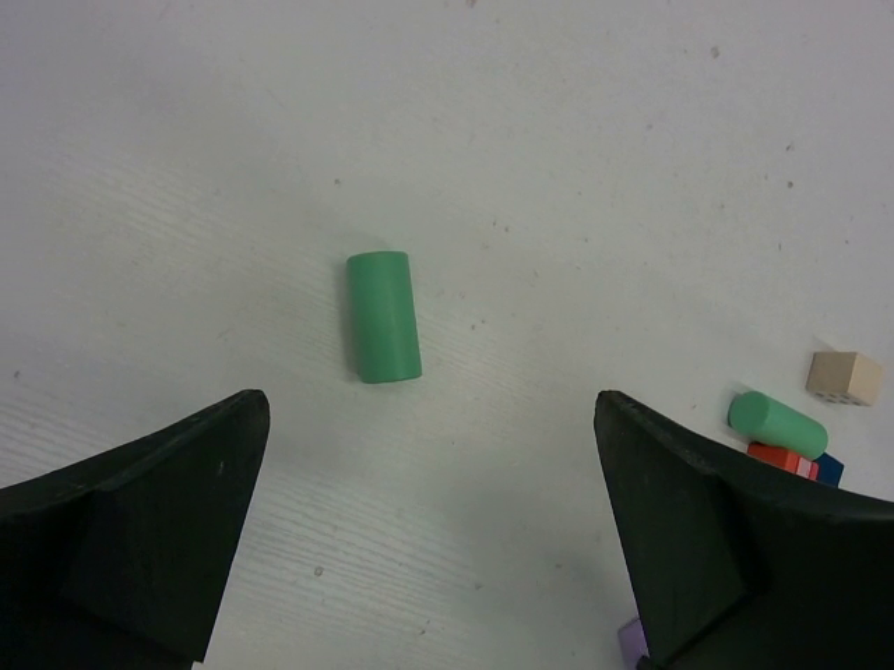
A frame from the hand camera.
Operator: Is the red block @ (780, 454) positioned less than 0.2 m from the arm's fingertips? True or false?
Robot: false
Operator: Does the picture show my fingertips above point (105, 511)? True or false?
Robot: true
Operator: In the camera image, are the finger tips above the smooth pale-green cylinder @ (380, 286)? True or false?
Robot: false
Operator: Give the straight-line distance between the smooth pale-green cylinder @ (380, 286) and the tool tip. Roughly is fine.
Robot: ~5 in
